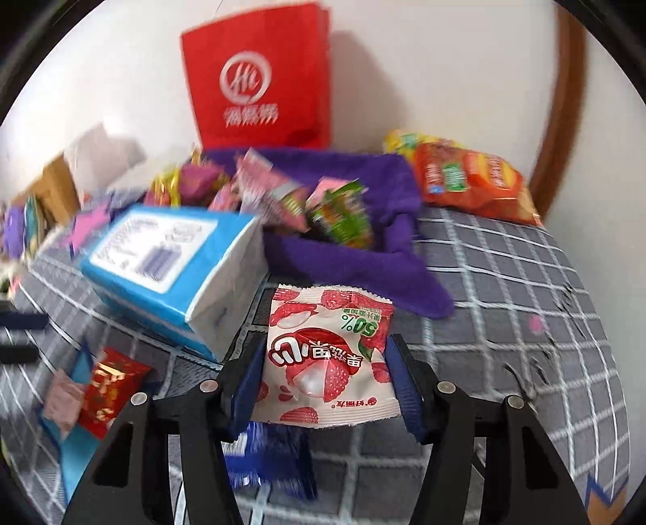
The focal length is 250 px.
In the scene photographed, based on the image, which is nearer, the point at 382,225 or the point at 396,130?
the point at 382,225

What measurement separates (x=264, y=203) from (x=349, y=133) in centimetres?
35.4

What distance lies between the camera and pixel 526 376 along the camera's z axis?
0.127 m

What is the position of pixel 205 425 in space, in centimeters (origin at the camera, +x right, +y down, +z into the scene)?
(-3.5, 4.3, 5.5)

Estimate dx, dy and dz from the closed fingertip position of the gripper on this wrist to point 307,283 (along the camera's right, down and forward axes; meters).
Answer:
(-0.017, -0.030, 0.062)

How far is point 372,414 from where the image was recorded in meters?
0.087

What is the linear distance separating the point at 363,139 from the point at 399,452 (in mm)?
487

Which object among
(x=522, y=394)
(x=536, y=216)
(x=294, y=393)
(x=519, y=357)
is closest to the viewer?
(x=294, y=393)

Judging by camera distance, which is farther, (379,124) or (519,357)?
(379,124)

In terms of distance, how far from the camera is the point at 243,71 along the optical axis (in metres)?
0.255

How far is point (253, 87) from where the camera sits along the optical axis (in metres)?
0.276

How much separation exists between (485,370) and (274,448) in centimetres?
14.0

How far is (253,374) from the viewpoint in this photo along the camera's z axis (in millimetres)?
88

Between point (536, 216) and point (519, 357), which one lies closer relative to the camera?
point (519, 357)

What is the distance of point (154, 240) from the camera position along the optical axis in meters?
0.141

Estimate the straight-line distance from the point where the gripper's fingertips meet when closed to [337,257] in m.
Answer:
0.064

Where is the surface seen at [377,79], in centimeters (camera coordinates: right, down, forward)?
(8.9, -35.1, 33.8)

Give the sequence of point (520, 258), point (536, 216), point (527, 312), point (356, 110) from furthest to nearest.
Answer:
point (356, 110) > point (536, 216) > point (520, 258) > point (527, 312)

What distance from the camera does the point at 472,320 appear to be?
16.5 cm

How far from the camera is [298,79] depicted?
264mm

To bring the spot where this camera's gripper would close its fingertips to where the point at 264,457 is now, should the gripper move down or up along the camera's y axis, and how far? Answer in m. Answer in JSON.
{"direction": "down", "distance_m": 0.050}

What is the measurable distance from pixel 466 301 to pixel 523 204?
0.207 meters

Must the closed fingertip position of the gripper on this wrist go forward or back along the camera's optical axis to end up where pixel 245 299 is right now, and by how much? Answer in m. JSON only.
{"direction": "forward", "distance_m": 0.033}

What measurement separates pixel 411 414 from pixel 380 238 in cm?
16.6

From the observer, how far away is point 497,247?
0.231m

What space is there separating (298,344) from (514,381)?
0.503 ft

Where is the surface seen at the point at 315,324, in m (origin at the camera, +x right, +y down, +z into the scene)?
(-0.006, 0.022, 0.109)
